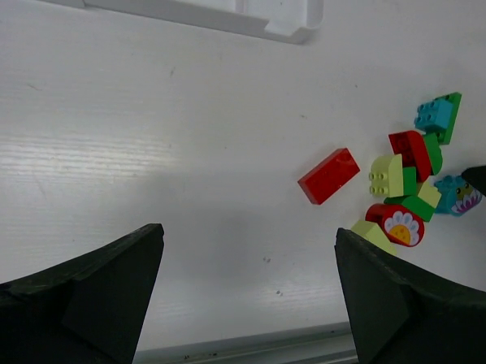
Which of the teal-blue lego at (434, 114) or the green lego at (414, 203) would a wiper moving downward from the image's top border reach sooner?

the teal-blue lego

Suppose the photo is turned upside down. Does the yellow-green lego at (385, 175) end up nearer the top than the teal-blue lego at (434, 114)?

yes

